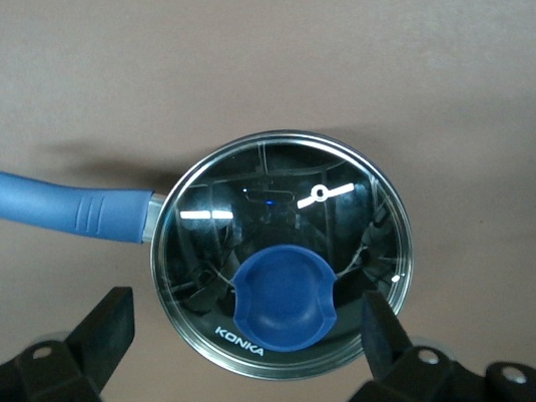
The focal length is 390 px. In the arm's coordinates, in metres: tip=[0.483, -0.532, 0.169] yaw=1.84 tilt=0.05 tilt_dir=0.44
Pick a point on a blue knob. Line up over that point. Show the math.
Blue knob: pixel (284, 284)
Going straight down, the gripper lands at: (252, 271)
Gap right in the picture ~ 0.017 m
Gap up in the picture ~ -0.008 m
Picture right, in the arm's axes = (cos(yaw), sin(yaw)) = (cos(1.84), sin(1.84)) = (-0.266, 0.964)
Picture up, in the arm's axes = (-sin(yaw), cos(yaw)) = (-0.964, -0.266)
Move = gap right * picture right + gap up * picture up = 0.017 * (-0.266, 0.964) + (-0.008) * (-0.964, -0.266) = (0.003, 0.019) m
New position = tip + move = (0.483, -0.532) + (0.003, 0.019) = (0.486, -0.513) m
Distance to move = sqrt(0.003**2 + 0.019**2) = 0.019 m
Lined up already (within 0.02 m)? 0.019 < 0.02, so yes
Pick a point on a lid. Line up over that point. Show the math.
Lid: pixel (275, 188)
Going straight down, the gripper lands at: (252, 271)
Gap right in the picture ~ 0.013 m
Gap up in the picture ~ 0.033 m
Picture right, in the arm's axes = (cos(yaw), sin(yaw)) = (cos(1.84), sin(1.84)) = (-0.266, 0.964)
Picture up, in the arm's axes = (-sin(yaw), cos(yaw)) = (-0.964, -0.266)
Move = gap right * picture right + gap up * picture up = 0.013 * (-0.266, 0.964) + 0.033 * (-0.964, -0.266) = (-0.035, 0.004) m
New position = tip + move = (0.483, -0.532) + (-0.035, 0.004) = (0.448, -0.528) m
Distance to move = sqrt((-0.035)**2 + 0.004**2) = 0.035 m
Lined up already (within 0.02 m)? 0.035 >= 0.02, so no
